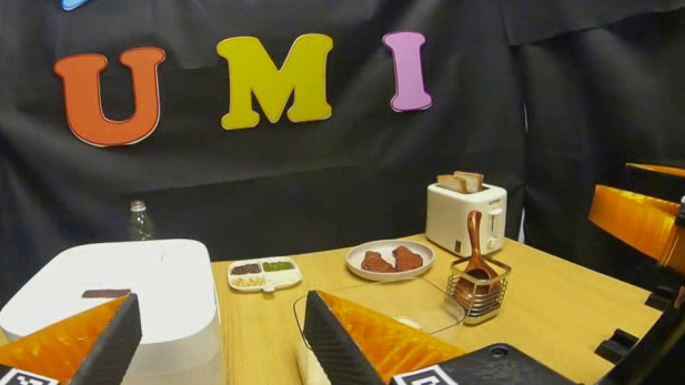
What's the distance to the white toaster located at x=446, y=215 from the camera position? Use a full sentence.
The estimated depth of the white toaster located at x=446, y=215 from the camera is 80.0 cm.

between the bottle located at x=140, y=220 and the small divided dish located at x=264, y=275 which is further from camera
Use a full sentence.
Checking the bottle located at x=140, y=220 against the small divided dish located at x=264, y=275, the farther from the camera turns out to be the small divided dish.

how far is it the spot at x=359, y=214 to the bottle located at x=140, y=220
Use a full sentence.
The spot at x=359, y=214 and the bottle located at x=140, y=220 sit about 65.0 cm from each other.

